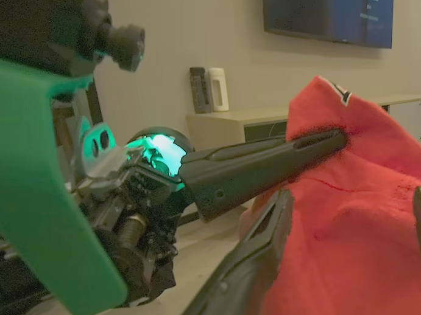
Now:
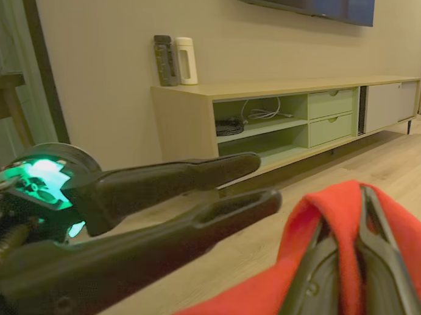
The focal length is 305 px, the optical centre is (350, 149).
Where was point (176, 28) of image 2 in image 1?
[210, 60]
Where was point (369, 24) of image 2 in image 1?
[388, 46]
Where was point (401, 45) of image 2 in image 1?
[419, 64]
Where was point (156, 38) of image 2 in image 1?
[191, 70]
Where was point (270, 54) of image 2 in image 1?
[294, 79]
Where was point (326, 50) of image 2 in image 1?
[347, 73]
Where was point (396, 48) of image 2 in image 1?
[415, 67]
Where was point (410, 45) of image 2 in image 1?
out of view
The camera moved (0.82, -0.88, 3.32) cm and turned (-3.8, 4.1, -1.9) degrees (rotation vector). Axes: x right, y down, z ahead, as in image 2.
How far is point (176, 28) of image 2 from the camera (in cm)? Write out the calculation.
In image 1: (210, 60)
Lens distortion: small
Without the rotation = (210, 60) rotated by (3.8, -4.1, 1.9) degrees = (183, 29)
Shift in x = 183 - 176 = 7 px, too small to triangulate
Depth by eye ≈ 128.4 cm
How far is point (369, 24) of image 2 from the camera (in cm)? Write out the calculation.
In image 1: (388, 46)
Lens distortion: small
Without the rotation = (388, 46) rotated by (3.8, -4.1, 1.9) degrees = (370, 25)
Shift in x = 370 - 369 = 1 px, too small to triangulate
Depth by eye ≈ 237.0 cm
